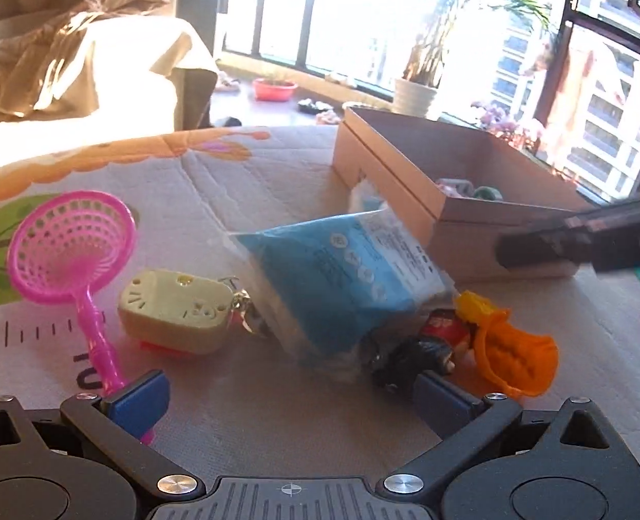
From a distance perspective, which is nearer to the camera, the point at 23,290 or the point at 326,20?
the point at 23,290

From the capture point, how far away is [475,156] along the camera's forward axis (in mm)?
435

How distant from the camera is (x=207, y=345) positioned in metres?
0.171

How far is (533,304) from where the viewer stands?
0.891 ft

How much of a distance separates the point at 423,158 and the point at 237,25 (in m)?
3.903

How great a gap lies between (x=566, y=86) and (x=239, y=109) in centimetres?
207.1

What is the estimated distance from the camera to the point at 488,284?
0.918 feet

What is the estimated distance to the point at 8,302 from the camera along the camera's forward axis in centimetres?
17.7

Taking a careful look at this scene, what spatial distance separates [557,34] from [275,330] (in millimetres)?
2258

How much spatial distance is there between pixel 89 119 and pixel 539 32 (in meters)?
2.196

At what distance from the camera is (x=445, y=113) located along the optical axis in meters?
2.098

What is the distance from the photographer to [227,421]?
157 millimetres

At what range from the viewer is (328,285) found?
0.553 feet

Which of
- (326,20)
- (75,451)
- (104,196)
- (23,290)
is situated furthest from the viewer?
(326,20)

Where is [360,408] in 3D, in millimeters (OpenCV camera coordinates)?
(21, 71, 176)

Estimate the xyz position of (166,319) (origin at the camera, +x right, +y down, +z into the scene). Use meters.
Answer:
(-0.070, 0.027, 0.164)

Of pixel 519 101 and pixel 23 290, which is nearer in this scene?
pixel 23 290

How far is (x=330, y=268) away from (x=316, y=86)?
2965mm

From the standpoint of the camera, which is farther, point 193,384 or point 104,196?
point 104,196

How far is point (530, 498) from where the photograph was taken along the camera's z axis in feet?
0.163

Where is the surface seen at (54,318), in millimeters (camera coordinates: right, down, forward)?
(-149, 31, 177)

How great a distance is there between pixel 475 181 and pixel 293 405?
0.384 meters

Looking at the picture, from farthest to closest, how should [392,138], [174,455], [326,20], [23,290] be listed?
[326,20], [392,138], [23,290], [174,455]
